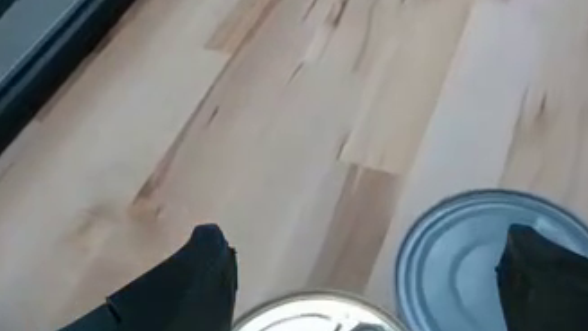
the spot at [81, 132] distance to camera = 34.7 cm
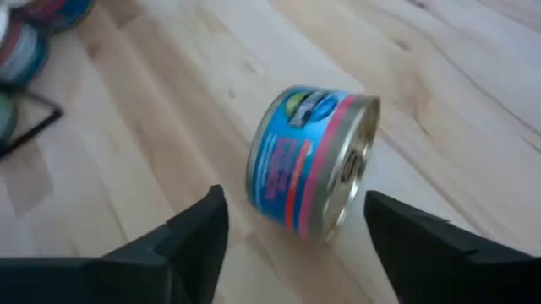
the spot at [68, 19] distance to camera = 30.6 cm
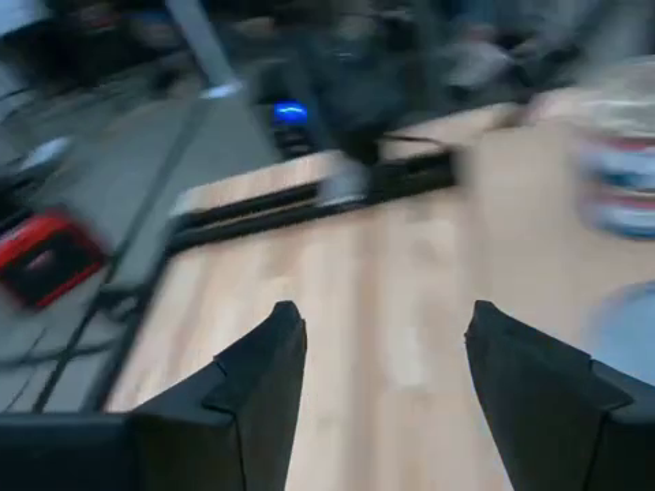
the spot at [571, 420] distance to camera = 6.2 cm
